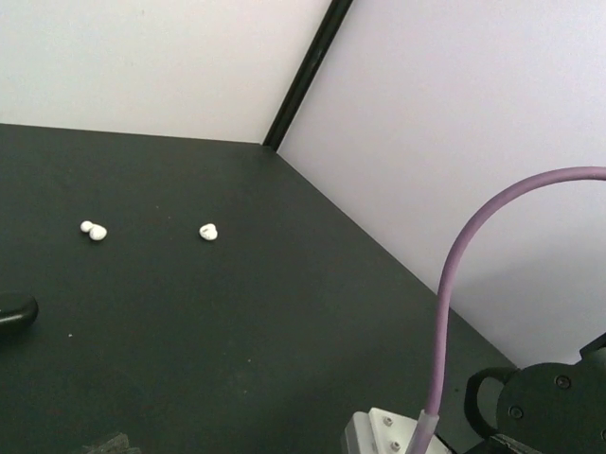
Along the viewing direction, how far away is the spot at pixel (183, 217)?
Answer:
0.576 meters.
Along the viewing direction, how far away is the spot at pixel (426, 158)?
Answer:
0.774 meters.
Along the viewing direction, how far away is the spot at pixel (338, 376)?
Answer:
0.466 meters.
Along the viewing direction, how far away is the spot at pixel (451, 363)?
Answer:
0.595 meters.
Along the viewing direction, how far away is the spot at pixel (232, 321)?
Answer:
0.459 meters.
Along the viewing direction, how far away is the spot at pixel (602, 219)?
Answer:
0.618 meters.
Quick one: depth of the spot at pixel (234, 394)?
Answer:
0.384 meters.
